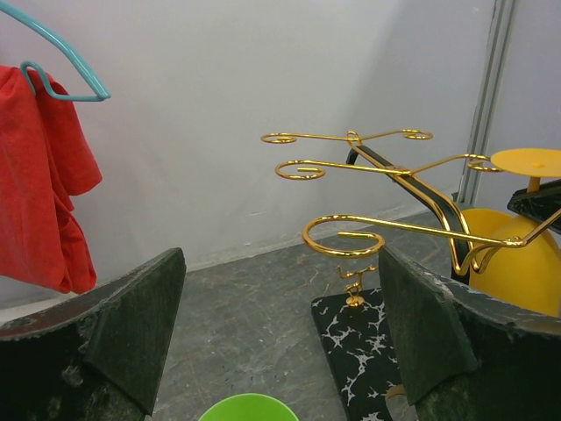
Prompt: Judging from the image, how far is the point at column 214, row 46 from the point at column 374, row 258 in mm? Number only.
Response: 488

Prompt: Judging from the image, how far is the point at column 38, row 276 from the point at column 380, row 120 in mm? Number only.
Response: 643

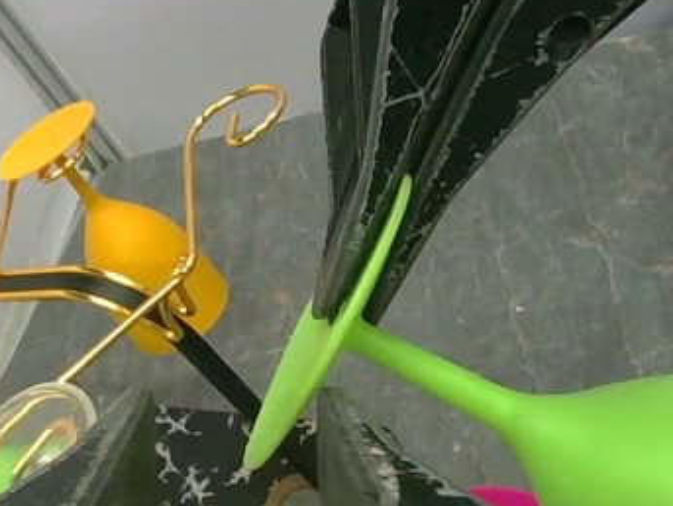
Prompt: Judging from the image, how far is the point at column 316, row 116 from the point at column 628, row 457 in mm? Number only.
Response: 749

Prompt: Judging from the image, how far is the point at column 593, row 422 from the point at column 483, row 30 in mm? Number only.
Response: 86

